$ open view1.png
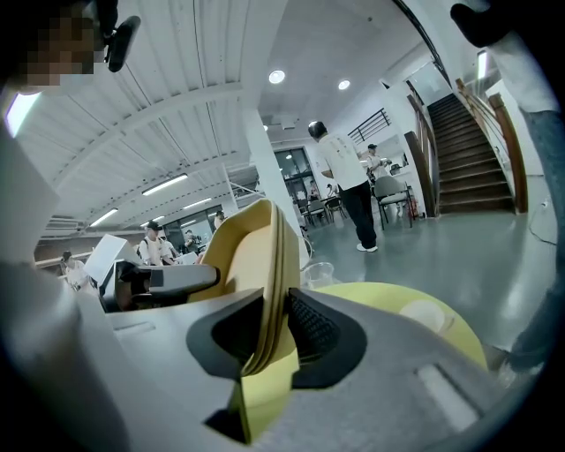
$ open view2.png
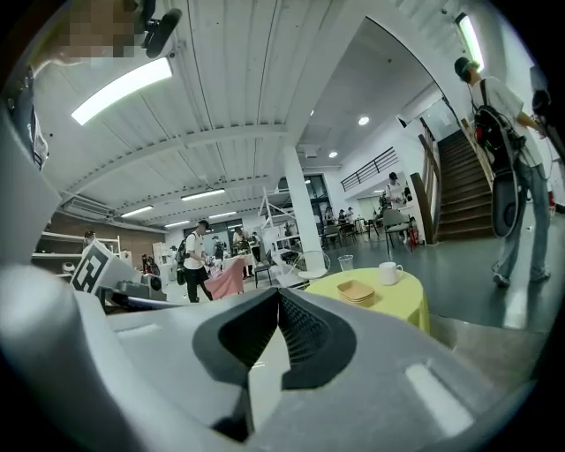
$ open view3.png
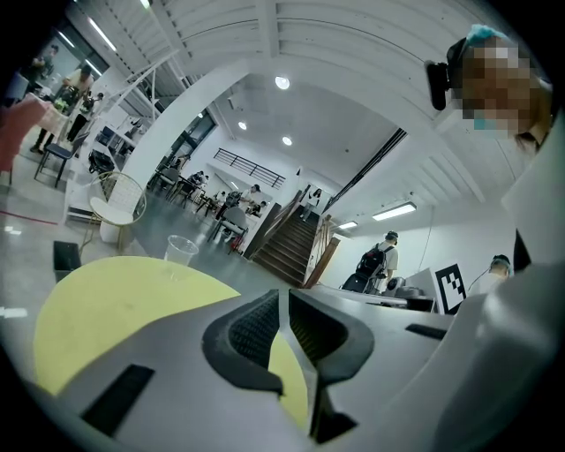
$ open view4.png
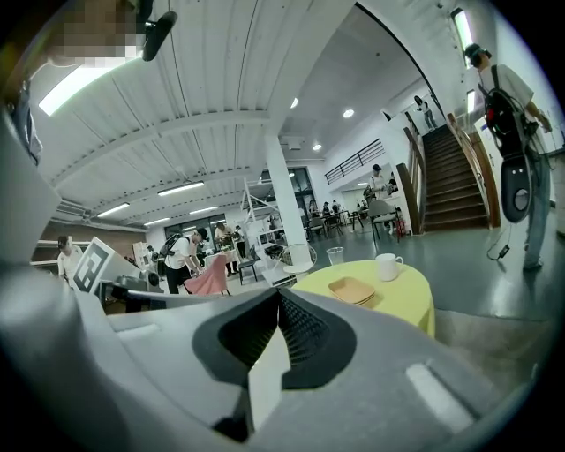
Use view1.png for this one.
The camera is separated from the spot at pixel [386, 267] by 3.5 feet.
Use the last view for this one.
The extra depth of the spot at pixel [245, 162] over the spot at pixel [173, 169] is 2.6 feet.
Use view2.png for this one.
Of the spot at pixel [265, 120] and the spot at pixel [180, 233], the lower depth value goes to the spot at pixel [265, 120].
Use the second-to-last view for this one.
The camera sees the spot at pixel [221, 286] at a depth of 1.5 feet.
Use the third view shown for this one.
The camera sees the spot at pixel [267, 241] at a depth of 10.6 feet.
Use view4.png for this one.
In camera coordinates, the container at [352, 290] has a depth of 1.4 feet.
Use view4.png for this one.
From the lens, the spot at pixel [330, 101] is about 13.1 feet away.
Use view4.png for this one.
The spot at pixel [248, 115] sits 5.4 feet from the camera.
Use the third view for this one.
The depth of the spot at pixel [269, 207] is 8.7 feet.
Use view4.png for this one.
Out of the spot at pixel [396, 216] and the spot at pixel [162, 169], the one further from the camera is the spot at pixel [162, 169].
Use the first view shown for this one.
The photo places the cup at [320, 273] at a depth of 1.3 feet.
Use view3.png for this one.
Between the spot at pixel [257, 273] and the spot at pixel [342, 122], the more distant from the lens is the spot at pixel [342, 122].
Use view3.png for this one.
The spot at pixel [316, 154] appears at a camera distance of 19.4 feet.
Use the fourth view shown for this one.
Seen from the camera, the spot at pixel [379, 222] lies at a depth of 6.7 feet.
